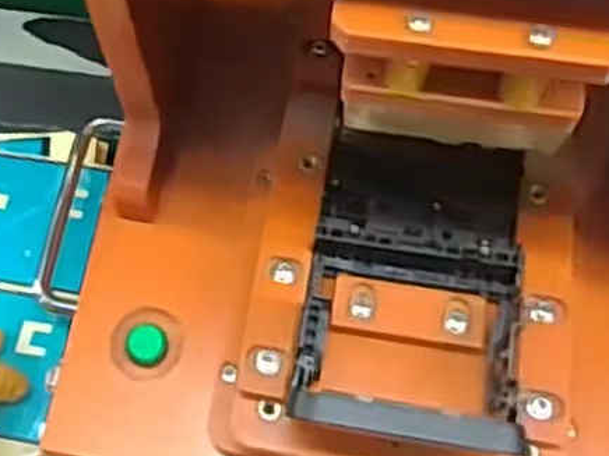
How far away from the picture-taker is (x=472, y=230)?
1.216ft

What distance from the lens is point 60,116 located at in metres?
0.568

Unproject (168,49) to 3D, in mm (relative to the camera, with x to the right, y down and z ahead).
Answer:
(-62, -81, 419)

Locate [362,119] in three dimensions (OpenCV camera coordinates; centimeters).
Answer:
(1.7, -3.4, 28.8)

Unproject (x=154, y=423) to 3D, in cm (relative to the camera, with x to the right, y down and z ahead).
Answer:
(-6.1, 7.7, 38.9)

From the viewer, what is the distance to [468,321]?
0.356m

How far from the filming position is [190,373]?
392 mm

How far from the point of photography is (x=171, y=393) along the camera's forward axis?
1.283ft

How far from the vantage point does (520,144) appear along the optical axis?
11.22 inches

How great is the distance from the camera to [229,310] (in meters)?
0.396

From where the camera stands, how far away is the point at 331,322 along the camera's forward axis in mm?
356

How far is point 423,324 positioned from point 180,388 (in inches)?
4.10

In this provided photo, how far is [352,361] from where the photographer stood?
14.02 inches
